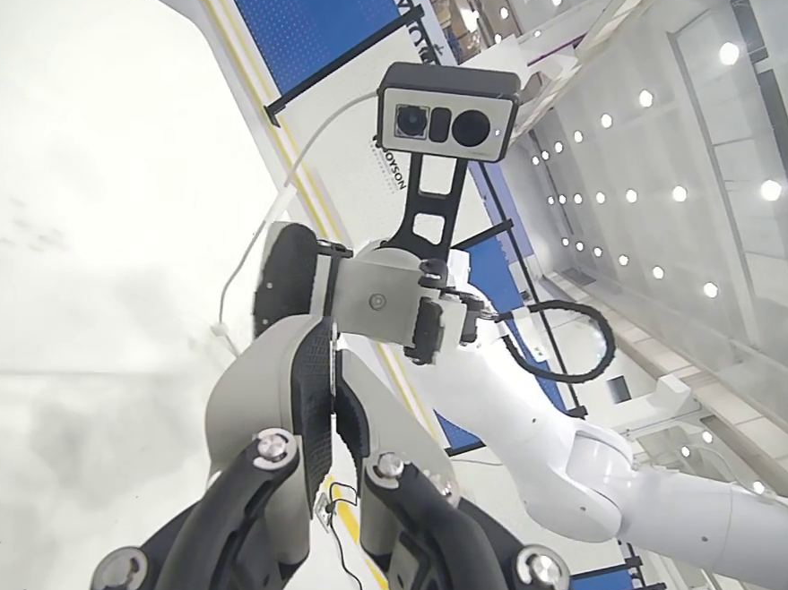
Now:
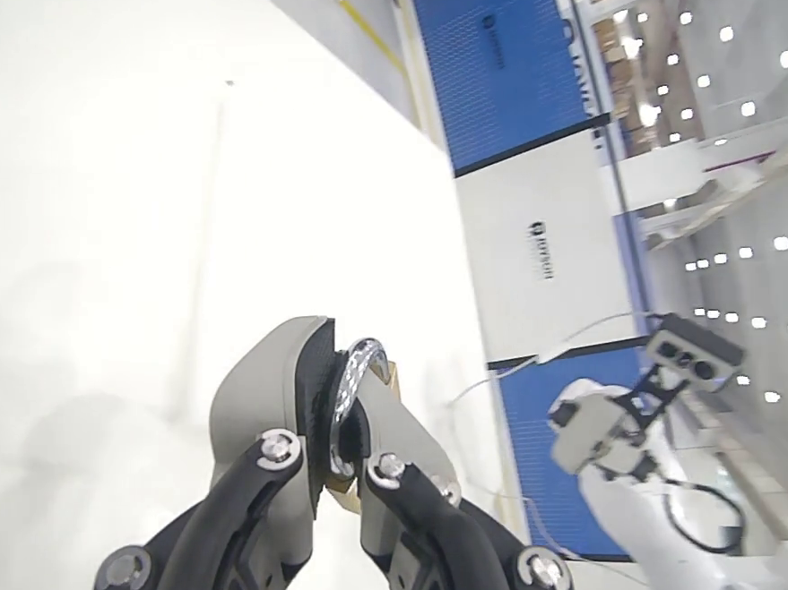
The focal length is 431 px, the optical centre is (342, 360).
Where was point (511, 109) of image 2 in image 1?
[325, 19]
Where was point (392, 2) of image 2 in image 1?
out of view
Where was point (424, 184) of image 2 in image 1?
[140, 37]
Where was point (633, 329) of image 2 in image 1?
[489, 222]
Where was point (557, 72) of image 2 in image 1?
out of view
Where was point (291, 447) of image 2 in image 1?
moved
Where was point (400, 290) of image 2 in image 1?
[94, 153]
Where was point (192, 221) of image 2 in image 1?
out of view
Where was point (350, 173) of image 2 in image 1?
out of view
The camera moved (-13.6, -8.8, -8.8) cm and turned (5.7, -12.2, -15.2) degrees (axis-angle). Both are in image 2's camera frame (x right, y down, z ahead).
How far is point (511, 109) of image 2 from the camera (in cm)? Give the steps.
Same point in image 1: (325, 19)
Lens distortion: too large to triangulate
Estimated depth ≈ 284.1 cm
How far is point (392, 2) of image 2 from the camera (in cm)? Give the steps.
Same point in image 1: out of view, so can't triangulate
Estimated depth ≈ 302.0 cm
